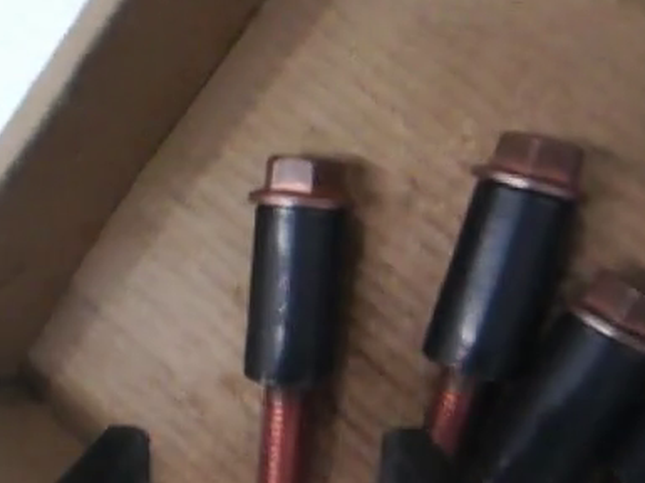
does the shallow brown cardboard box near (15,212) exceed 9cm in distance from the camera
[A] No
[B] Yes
[B]
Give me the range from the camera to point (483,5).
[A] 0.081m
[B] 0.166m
[B]
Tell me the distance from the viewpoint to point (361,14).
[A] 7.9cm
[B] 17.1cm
[B]
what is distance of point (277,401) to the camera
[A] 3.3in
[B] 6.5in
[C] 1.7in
[B]
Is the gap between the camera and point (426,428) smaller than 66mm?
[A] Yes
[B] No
[B]
